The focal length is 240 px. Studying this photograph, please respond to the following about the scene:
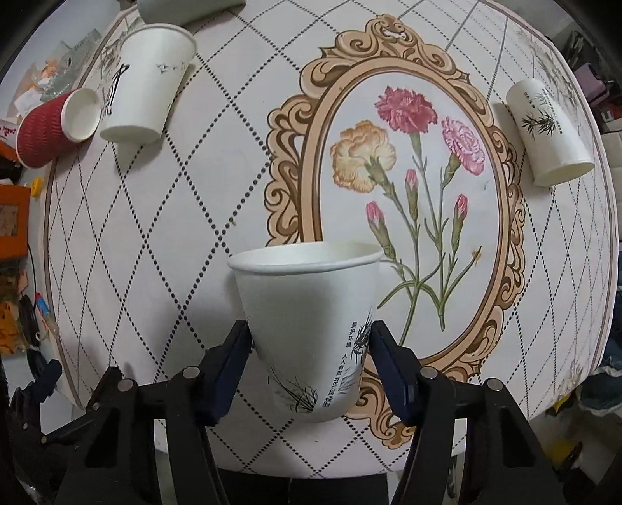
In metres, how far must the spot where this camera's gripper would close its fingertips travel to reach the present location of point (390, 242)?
0.074

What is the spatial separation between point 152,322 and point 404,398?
0.180 meters

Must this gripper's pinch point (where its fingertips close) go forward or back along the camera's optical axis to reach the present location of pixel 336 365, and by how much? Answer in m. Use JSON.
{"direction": "back", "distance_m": 0.035}

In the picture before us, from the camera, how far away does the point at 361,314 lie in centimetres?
9.3

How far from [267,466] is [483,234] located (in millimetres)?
274

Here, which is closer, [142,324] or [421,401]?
[421,401]

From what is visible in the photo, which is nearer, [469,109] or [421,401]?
[421,401]

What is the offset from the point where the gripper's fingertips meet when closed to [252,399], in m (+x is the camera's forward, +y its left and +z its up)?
(0.029, 0.044, -0.066)

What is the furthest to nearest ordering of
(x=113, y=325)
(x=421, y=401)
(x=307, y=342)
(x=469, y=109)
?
(x=113, y=325) > (x=469, y=109) > (x=307, y=342) > (x=421, y=401)

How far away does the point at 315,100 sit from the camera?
0.141 metres

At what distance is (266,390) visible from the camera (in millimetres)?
157

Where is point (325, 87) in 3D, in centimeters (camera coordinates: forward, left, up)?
(14.0, -1.2, 12.8)

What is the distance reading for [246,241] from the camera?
0.492 ft

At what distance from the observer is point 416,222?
14.5 cm

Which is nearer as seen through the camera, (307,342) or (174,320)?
(307,342)

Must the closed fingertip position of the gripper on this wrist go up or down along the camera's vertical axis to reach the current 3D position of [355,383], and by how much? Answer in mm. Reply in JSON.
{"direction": "down", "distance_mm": 22}

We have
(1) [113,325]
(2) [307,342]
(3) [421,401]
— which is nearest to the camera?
(3) [421,401]

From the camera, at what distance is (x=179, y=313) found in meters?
0.155

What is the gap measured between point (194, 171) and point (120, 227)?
0.084m

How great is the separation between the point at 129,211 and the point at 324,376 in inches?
7.32

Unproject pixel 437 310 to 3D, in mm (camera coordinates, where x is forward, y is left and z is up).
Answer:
(149, -89, -32)

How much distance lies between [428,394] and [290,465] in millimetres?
184

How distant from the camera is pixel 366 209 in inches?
5.74

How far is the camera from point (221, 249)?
151 millimetres

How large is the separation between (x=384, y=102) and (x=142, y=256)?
0.216 m

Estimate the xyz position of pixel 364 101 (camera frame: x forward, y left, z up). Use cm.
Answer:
(14.0, -3.9, 11.6)

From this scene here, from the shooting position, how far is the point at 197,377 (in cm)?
7.0
